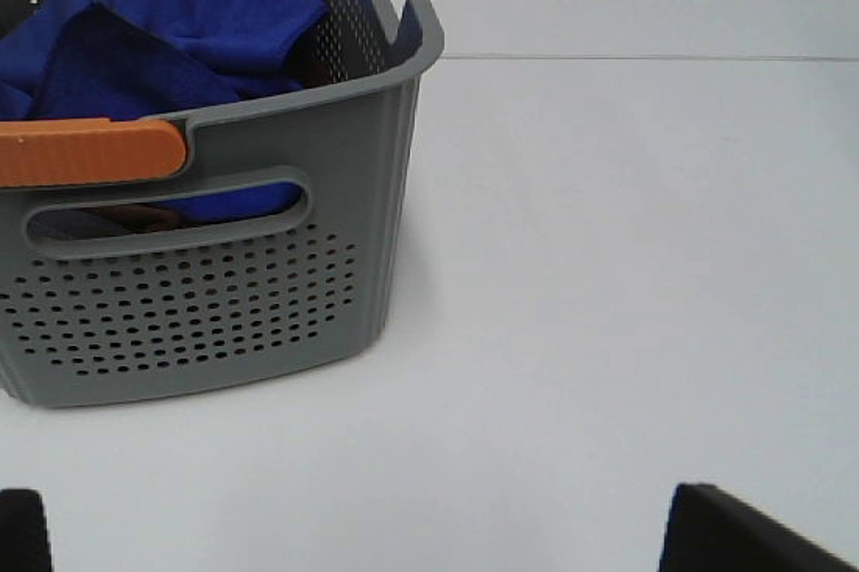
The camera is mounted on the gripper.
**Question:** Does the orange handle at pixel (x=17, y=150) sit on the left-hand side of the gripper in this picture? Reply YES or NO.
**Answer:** YES

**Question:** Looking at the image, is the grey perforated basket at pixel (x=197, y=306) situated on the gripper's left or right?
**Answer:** Left

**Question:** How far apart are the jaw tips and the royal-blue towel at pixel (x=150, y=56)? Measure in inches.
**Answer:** 15.5 inches

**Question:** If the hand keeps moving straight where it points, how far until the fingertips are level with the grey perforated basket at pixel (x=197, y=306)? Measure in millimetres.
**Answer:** 262 millimetres

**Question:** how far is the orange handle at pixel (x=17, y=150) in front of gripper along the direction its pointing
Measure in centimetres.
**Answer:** 19.5 centimetres

